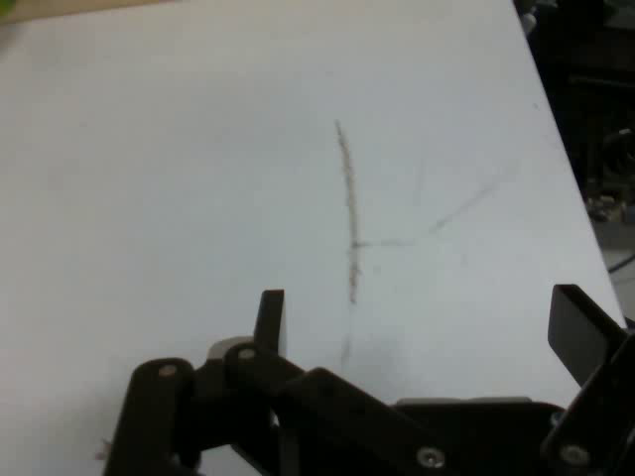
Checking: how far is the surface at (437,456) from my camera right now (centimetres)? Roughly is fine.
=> 9 centimetres.
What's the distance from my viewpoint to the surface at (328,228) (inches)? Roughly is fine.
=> 12 inches.
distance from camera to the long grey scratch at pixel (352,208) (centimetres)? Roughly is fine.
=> 32 centimetres.
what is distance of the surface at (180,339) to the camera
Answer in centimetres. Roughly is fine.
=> 30 centimetres.
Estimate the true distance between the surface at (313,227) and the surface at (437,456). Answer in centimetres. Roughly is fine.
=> 23 centimetres.
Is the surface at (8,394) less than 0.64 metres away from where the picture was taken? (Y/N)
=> Y.
